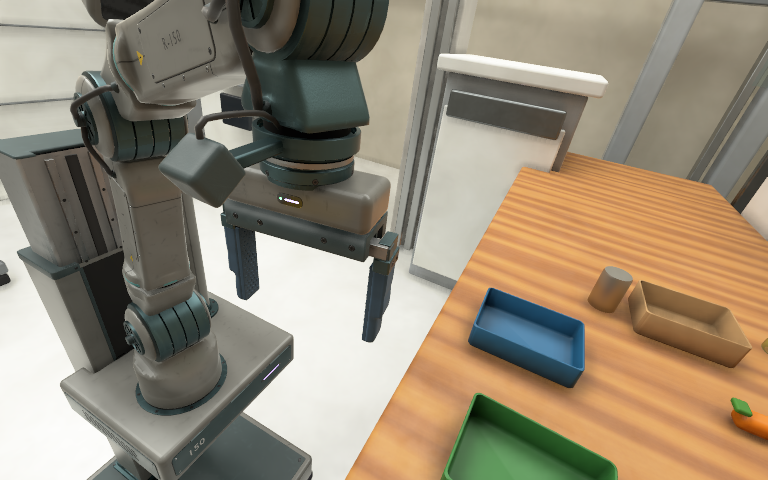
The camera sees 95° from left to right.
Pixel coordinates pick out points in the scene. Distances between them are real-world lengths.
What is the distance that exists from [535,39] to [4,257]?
406.3cm

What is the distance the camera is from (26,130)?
98.99 inches

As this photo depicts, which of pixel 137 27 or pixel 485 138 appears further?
pixel 485 138

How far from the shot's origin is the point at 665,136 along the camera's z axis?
2.939 metres

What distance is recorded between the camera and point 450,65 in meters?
1.696

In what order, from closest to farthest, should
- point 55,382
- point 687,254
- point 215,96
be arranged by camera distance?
point 687,254 → point 55,382 → point 215,96

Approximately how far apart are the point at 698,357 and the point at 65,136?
125.1 cm

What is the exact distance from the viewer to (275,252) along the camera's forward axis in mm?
2409

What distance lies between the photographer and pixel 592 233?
1.168 m

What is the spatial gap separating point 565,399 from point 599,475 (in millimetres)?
129

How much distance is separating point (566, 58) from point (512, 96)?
186.1cm

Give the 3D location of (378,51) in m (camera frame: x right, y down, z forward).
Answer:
(-0.058, -1.971, 3.713)

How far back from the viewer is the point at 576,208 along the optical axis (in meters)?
1.343

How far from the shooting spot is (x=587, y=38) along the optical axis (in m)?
2.907

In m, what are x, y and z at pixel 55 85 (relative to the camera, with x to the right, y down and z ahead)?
(-2.381, -1.120, 2.574)

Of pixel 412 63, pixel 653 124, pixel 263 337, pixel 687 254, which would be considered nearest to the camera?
pixel 263 337

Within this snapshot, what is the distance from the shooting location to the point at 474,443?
0.503 metres

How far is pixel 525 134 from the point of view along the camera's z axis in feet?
5.487

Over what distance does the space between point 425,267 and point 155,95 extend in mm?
2007

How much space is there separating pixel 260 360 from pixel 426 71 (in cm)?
185.6

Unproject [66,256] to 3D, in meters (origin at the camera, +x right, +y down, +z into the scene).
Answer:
(-0.545, 0.028, 0.610)

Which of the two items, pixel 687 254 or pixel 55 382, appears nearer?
pixel 687 254

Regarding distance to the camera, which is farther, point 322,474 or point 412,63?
point 412,63
